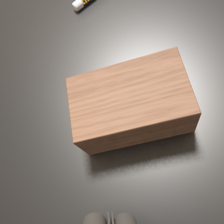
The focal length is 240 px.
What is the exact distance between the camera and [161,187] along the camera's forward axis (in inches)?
6.40

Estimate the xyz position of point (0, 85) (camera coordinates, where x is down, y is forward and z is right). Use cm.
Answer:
(-2.5, 22.5, -10.7)

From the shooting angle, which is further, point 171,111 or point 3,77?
point 3,77

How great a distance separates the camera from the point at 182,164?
16.5 centimetres

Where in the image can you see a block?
[132, 103]

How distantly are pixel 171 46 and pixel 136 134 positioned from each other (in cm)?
9.0

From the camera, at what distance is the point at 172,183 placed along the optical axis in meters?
0.162

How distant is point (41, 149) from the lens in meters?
0.191

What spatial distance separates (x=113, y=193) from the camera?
0.167m

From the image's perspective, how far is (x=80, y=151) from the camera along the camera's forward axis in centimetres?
18.3

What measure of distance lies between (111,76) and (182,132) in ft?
0.204

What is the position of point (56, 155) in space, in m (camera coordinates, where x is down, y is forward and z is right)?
(0.034, 0.186, -0.044)

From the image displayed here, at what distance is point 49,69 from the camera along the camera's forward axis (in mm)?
219

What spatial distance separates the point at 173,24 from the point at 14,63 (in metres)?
0.153

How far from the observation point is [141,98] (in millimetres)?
150

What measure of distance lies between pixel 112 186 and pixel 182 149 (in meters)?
0.055
